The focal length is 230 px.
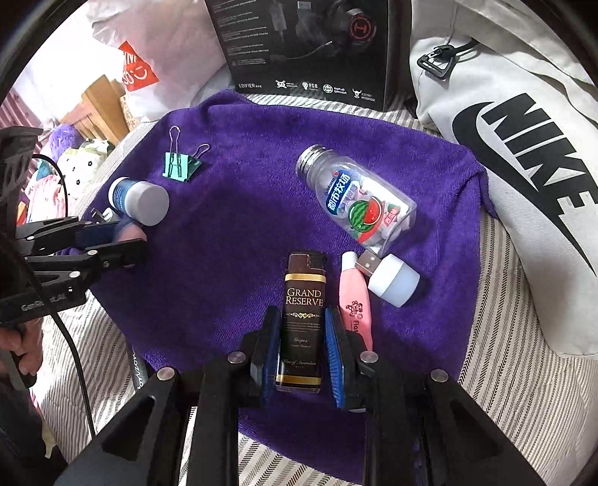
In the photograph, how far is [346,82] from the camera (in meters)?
0.205

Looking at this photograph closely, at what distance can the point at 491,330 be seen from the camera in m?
0.105

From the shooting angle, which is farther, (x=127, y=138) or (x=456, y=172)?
(x=127, y=138)

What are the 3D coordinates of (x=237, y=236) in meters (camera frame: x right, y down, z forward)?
(-0.043, -0.005, 0.159)

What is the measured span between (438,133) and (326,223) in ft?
0.537

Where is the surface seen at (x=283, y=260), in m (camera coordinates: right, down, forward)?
(-0.010, 0.011, 0.145)

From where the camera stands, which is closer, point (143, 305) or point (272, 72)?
point (143, 305)

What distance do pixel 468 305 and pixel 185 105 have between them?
39.1 cm

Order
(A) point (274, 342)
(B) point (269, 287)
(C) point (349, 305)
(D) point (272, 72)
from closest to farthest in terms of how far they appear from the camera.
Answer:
(A) point (274, 342) < (C) point (349, 305) < (B) point (269, 287) < (D) point (272, 72)

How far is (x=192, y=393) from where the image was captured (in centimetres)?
6.2

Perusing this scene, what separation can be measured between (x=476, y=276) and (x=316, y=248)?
9.6cm

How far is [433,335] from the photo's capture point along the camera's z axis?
9.6cm

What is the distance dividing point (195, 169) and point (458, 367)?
9.63 inches

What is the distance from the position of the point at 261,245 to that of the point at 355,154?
99mm

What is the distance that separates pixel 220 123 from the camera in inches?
8.22

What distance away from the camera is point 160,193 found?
17.0cm

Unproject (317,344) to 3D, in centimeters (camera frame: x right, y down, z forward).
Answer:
(0.9, 5.0, 10.8)

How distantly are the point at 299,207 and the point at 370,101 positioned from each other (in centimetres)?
16.0

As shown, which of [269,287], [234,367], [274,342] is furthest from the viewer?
[269,287]

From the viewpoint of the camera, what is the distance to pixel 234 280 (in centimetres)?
14.4

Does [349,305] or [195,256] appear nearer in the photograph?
[349,305]

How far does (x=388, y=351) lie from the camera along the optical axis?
0.361 ft

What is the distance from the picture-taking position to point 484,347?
0.101 m
